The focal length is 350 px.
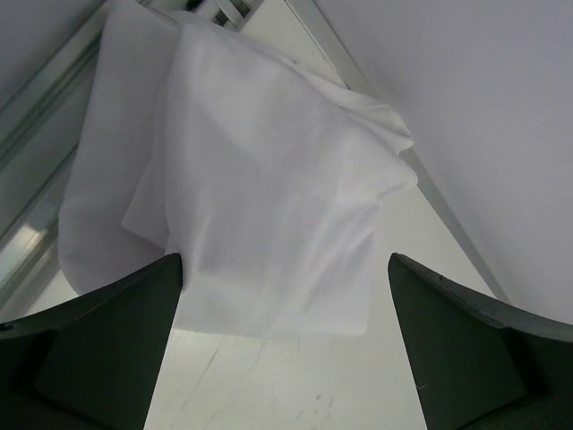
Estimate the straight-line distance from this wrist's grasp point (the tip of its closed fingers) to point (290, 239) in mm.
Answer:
54

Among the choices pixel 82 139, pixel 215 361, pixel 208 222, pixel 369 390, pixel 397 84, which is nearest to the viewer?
pixel 208 222

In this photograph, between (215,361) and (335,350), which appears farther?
(335,350)

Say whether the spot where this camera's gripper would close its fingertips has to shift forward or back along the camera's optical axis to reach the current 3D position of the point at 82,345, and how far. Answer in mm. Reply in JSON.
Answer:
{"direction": "back", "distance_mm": 70}

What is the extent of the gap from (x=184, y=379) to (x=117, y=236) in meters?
0.117

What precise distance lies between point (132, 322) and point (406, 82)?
0.300 metres

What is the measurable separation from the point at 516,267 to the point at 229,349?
1.395 ft

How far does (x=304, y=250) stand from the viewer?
209mm

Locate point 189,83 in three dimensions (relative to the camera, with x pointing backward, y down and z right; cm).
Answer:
(-16.7, -6.7, -4.3)

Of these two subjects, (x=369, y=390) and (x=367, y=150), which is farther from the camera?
(x=369, y=390)

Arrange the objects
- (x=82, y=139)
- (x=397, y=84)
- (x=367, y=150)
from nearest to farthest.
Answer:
(x=82, y=139) < (x=367, y=150) < (x=397, y=84)

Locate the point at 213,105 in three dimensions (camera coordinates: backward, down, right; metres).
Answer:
(-0.176, -0.059, -0.033)

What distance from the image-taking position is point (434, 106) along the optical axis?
31.1 cm

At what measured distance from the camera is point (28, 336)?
0.066 metres

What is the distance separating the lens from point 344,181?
226mm

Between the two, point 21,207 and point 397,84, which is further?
point 397,84

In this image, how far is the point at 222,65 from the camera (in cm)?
17.8

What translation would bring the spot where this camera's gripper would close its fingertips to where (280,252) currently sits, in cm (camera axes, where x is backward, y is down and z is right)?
(-4.9, -0.1, 0.2)

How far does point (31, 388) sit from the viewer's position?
0.211 feet

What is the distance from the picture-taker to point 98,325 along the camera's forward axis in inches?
3.36

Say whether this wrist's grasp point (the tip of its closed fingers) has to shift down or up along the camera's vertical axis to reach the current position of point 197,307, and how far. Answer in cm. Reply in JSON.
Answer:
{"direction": "down", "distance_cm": 2.5}

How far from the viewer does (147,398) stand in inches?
4.50

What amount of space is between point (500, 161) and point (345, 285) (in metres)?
0.210

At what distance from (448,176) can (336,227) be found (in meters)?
0.231

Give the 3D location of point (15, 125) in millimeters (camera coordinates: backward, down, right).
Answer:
(-177, -49, -133)

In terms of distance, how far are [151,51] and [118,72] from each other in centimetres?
2.3

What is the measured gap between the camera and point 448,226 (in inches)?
16.05
